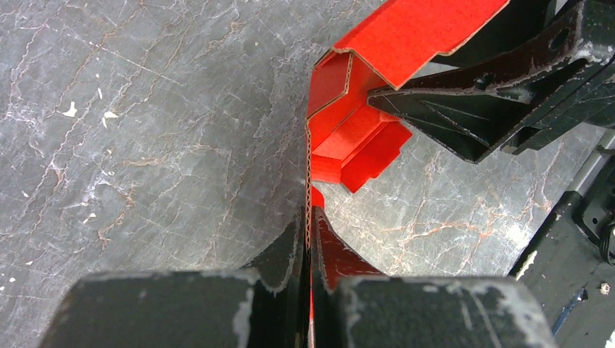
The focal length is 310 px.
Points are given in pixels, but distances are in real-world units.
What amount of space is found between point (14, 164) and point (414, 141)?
11.75 inches

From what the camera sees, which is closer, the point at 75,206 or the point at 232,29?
the point at 75,206

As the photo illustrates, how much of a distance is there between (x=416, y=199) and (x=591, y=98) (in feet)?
0.507

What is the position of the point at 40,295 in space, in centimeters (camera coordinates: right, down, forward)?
(-18.1, 8.0, 20.6)

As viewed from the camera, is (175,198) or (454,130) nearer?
(454,130)

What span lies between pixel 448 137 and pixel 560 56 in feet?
0.287

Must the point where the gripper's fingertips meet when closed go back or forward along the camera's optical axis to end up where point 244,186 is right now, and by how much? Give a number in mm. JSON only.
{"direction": "forward", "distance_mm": 92}

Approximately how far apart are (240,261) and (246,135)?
0.096 m

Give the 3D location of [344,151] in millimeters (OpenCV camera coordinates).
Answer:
(25, -18, 248)

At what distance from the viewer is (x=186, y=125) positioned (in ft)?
0.774

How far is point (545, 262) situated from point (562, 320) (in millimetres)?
55

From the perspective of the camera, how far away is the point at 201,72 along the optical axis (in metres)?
0.242

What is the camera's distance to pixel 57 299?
208 mm

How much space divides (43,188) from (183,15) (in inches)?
6.31

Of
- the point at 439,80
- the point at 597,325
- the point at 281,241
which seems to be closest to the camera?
the point at 281,241

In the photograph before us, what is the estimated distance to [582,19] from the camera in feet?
0.350

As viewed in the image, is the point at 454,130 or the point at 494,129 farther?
the point at 454,130

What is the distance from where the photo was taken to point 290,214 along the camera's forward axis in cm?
24.7

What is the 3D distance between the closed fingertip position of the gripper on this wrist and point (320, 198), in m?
0.097

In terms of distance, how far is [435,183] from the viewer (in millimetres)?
276

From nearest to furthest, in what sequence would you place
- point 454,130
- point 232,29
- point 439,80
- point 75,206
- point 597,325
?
1. point 439,80
2. point 454,130
3. point 75,206
4. point 232,29
5. point 597,325

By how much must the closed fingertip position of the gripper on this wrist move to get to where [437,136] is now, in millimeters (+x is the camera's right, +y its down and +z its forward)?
(82, -43, 50)

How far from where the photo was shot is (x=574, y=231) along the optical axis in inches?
11.95

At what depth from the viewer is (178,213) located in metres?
0.229

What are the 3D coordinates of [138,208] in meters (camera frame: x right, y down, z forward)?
(-0.125, 0.024, 0.224)

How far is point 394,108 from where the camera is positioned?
0.659 feet

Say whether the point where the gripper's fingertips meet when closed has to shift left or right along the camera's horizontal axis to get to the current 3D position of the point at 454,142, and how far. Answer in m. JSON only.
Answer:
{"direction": "right", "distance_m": 0.091}
